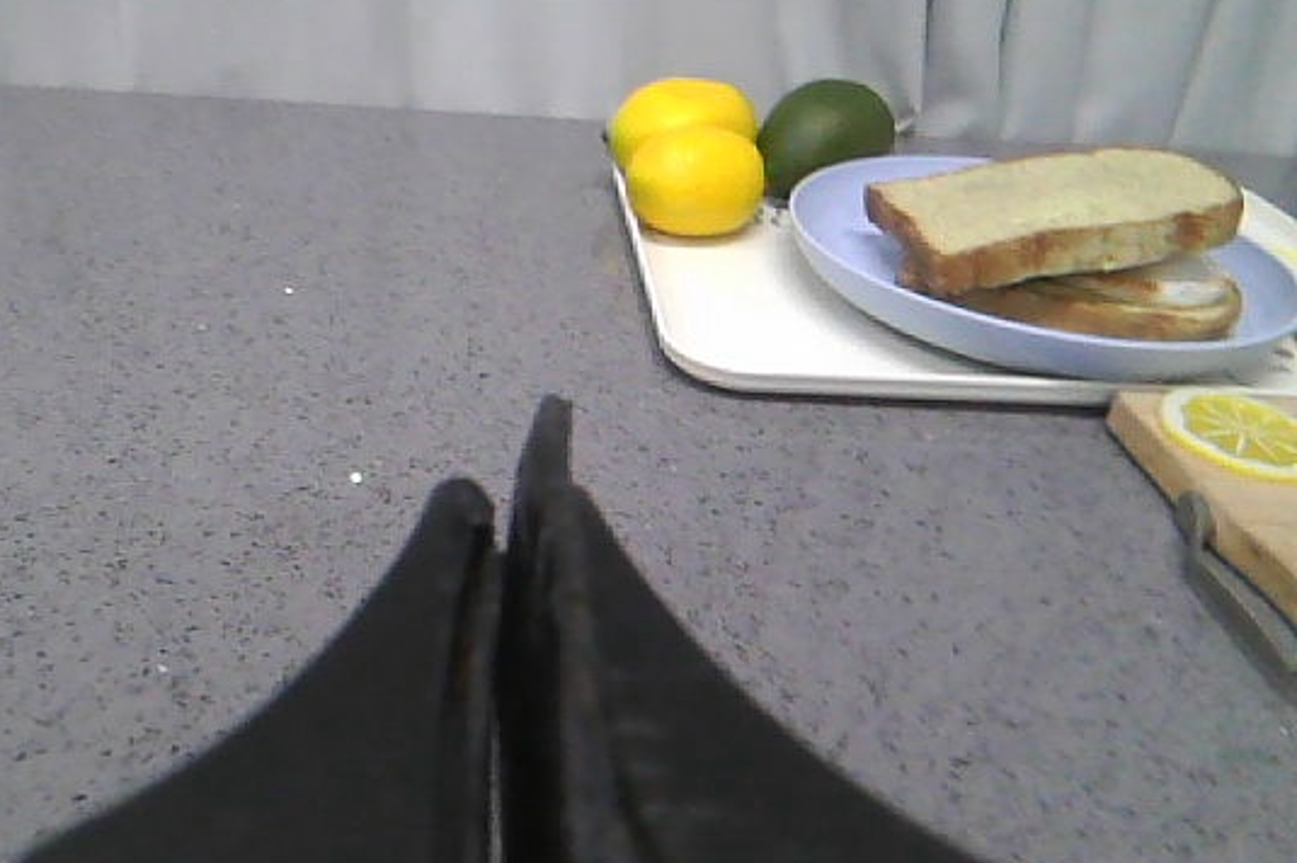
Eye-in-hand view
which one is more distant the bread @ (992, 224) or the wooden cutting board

the bread

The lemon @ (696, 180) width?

0.067 metres

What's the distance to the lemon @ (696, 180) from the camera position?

0.579 metres

